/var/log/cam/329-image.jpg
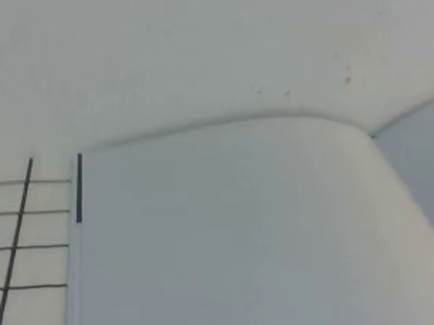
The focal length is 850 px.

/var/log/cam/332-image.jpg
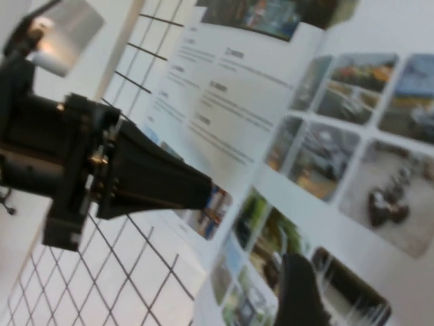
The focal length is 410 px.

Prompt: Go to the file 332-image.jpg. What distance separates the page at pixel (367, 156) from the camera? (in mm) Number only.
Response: 199

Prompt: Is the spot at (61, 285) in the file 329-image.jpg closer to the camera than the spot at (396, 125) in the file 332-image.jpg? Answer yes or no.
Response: no

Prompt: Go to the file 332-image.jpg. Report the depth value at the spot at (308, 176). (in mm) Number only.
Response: 227

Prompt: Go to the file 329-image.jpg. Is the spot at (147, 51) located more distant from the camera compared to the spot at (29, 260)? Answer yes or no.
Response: yes

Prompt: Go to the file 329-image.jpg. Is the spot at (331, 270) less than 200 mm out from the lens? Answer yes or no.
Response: no

